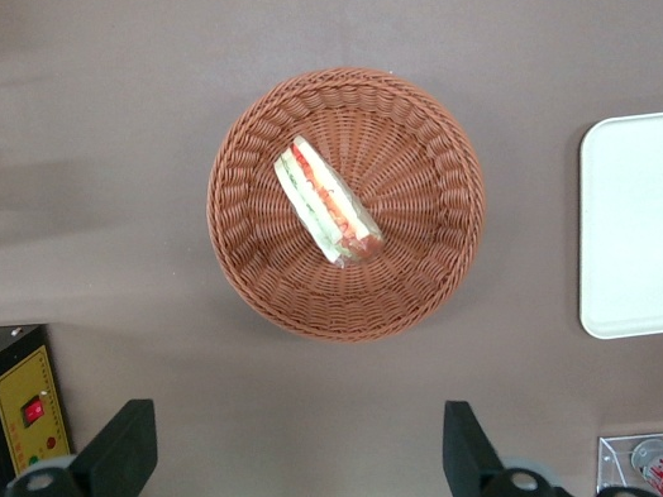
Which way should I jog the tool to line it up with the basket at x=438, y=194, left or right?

The basket at x=438, y=194? right.

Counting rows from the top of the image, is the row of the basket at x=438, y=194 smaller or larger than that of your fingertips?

The row number is smaller for the basket at x=438, y=194.

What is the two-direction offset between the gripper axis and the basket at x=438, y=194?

Move 12.6 cm right and 5.0 cm up.

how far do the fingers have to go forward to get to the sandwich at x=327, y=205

About 32.2 cm, forward only.

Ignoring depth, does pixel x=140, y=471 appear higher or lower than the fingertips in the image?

Pixel x=140, y=471 is lower in the image.

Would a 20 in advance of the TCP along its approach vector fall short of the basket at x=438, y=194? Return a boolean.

false

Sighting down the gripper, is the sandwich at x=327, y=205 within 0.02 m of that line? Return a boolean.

false

